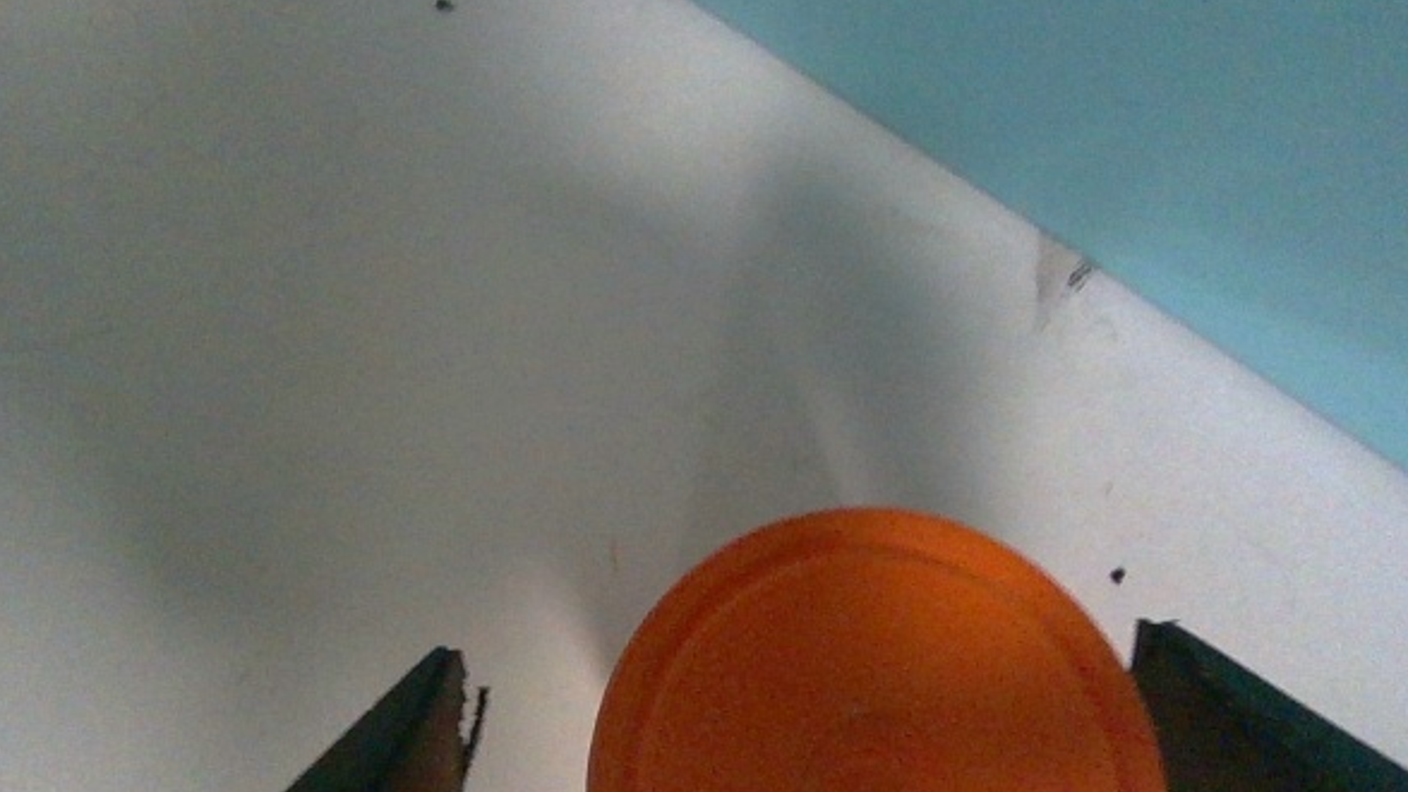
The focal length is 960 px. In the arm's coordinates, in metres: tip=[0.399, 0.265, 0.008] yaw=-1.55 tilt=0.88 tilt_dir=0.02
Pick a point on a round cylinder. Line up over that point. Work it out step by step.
Round cylinder: at (879, 769)
Spot straight below the gripper: (757, 657)
Offset right in the picture ≈ 0.009 m
Offset up in the picture ≈ -0.012 m
Picture right, in the arm's axes = (cos(yaw), sin(yaw)) = (cos(-1.55), sin(-1.55)) = (0.021, -1.000)
Picture up, in the arm's axes = (-sin(yaw), cos(yaw)) = (1.000, 0.021)
Move = offset right * picture right + offset up * picture up = 0.009 * (0.021, -1.000) + (-0.012) * (1.000, 0.021) = (-0.012, -0.009) m
Target = tip + move = (0.399, 0.265) + (-0.012, -0.009) = (0.387, 0.256) m
Distance to move = sqrt((-0.012)^2 + (-0.009)^2) = 0.015 m
Lined up already (within 0.02 m)? 0.015 < 0.02, so yes
